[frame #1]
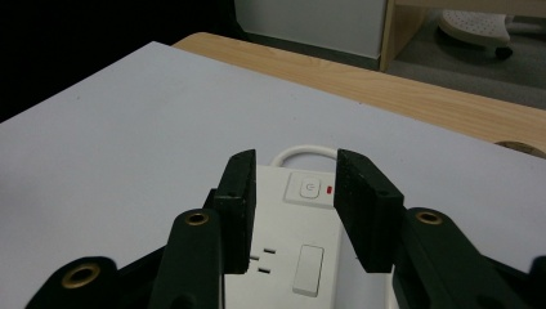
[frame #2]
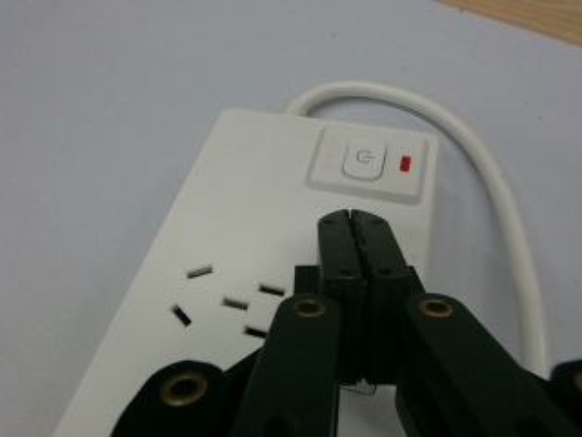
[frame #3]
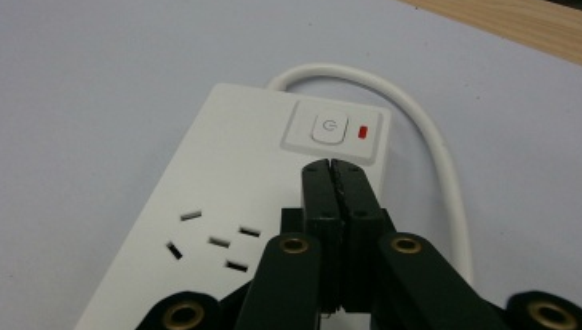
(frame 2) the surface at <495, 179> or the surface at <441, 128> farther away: The surface at <441, 128>
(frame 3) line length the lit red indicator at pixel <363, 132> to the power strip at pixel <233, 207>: 6.0 cm
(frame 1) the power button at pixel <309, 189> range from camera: 20.2 cm
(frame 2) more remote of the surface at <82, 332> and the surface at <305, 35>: The surface at <305, 35>
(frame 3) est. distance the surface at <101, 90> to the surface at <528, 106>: 24.0 cm
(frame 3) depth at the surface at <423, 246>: 7.0 cm
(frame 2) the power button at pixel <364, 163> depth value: 13.1 cm
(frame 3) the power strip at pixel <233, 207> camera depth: 12.8 cm
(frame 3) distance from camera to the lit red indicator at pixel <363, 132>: 14.1 cm
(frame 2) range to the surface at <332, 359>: 5.9 cm
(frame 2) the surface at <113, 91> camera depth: 21.3 cm
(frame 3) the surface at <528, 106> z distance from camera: 17.7 cm
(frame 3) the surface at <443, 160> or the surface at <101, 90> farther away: The surface at <101, 90>
